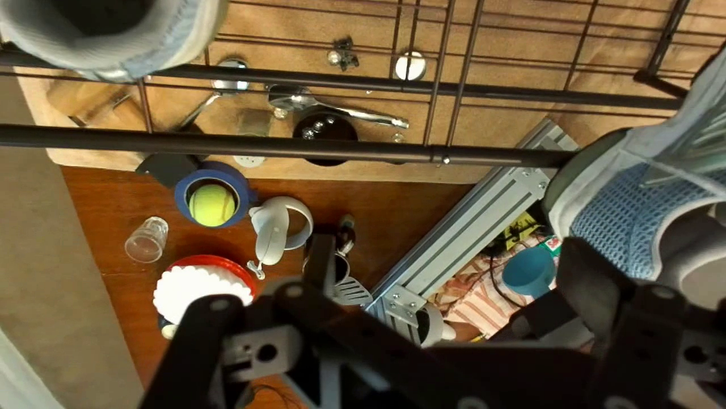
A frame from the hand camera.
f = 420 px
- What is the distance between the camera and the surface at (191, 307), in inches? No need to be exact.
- around 4in
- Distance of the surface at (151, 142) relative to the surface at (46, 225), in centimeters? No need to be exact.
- around 162cm
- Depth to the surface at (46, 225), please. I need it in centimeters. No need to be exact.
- around 152cm
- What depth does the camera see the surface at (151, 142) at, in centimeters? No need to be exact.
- around 27cm
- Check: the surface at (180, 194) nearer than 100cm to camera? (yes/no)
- yes
